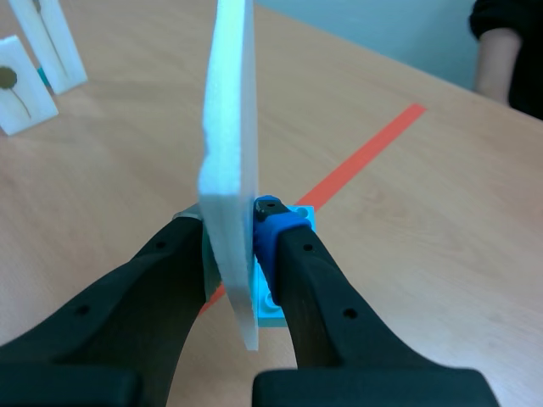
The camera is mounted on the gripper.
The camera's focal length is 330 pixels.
[request] i need the depth for the card located at (x=233, y=162)
I need it in millimeters. Leave out the unit. Write "skip" for anything that's not in the picture.
[reply] 69
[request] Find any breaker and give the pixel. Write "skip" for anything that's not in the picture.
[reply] skip
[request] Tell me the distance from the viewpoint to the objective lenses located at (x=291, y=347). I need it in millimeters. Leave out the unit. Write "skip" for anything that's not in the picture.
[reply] skip
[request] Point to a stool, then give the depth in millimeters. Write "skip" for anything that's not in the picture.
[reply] skip
